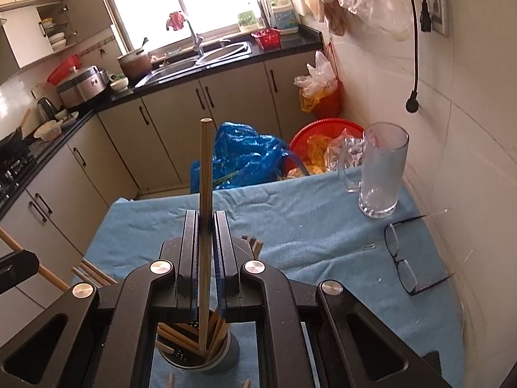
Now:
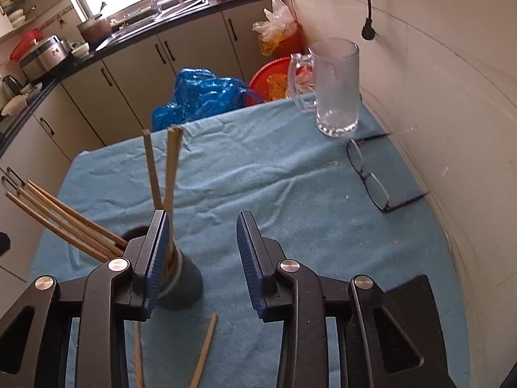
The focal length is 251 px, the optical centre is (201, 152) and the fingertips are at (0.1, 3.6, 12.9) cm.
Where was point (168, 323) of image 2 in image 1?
[202, 385]
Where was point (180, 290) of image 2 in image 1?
[222, 362]
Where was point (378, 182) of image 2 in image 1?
[409, 267]
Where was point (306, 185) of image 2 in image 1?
[344, 266]
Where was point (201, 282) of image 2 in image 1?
[238, 351]
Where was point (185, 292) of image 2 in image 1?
[226, 363]
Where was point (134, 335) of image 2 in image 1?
out of view
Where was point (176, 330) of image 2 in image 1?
out of view
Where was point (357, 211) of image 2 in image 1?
[387, 293]
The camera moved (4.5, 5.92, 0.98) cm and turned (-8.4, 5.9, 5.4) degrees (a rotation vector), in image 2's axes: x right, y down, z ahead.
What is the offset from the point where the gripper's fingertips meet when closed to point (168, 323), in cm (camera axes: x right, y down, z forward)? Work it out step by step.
In image 1: (202, 385)
Lens distortion: too large to triangulate
Depth ≈ 26.2 cm
Right of the camera ≈ -4.2 cm
Down from the camera ≈ 21.6 cm
From the fingertips = (right, down, depth) - fingertips = (-4.2, 21.6, 26.2) - (0.1, 3.6, 12.9) = (-4.3, 18.0, 13.3) cm
Is that point where the fingertips would close? no
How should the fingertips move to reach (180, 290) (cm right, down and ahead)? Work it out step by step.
In image 1: (222, 362)
Lens distortion: too large to triangulate
Depth ≈ 23.9 cm
Right of the camera ≈ -2.2 cm
Down from the camera ≈ 14.7 cm
From the fingertips = (right, down, depth) - fingertips = (-2.2, 14.7, 23.9) - (0.1, 3.6, 12.9) = (-2.3, 11.1, 11.0) cm
Is that point where the fingertips would close? no
